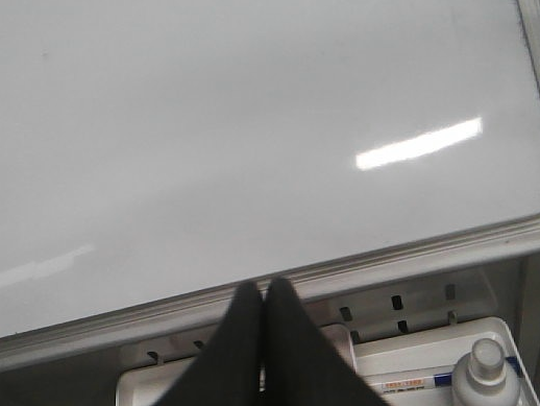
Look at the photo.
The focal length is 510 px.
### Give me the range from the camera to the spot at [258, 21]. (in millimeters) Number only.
270

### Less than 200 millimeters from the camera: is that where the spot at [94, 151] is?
no

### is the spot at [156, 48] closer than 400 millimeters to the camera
yes

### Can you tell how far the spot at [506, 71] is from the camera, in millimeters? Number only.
253

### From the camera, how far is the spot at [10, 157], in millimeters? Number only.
304

